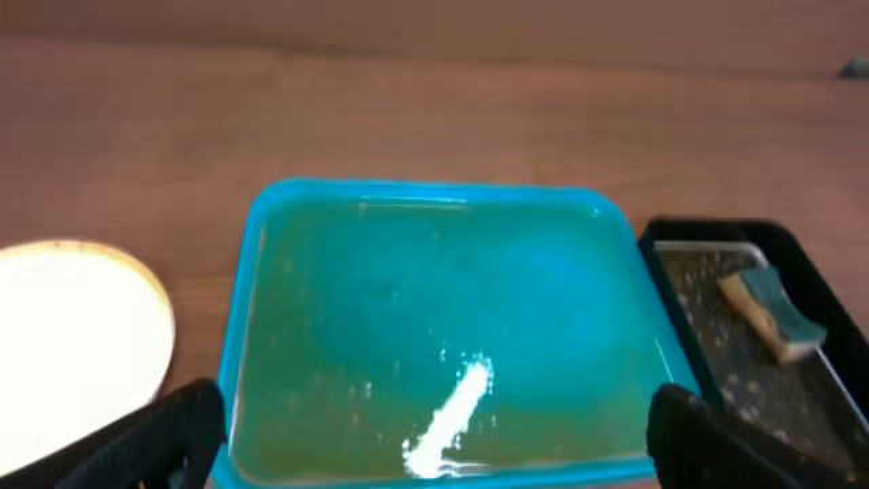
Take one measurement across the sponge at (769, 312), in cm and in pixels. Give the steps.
Actual size ≈ 4.7 cm
Opposite edges: (753, 326), (787, 298)
Apparent size = √((787 − 753)² + (326 − 298)²) = 44 px
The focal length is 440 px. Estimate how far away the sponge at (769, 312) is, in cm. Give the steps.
Depth = focal length × actual size ÷ apparent size = 440 × 4.7 ÷ 44 = 47.0 cm
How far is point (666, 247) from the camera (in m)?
0.509
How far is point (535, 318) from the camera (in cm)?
42.8
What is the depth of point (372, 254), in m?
0.439
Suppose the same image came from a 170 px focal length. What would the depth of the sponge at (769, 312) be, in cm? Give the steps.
Depth = focal length × actual size ÷ apparent size = 170 × 4.7 ÷ 44 = 18.2 cm
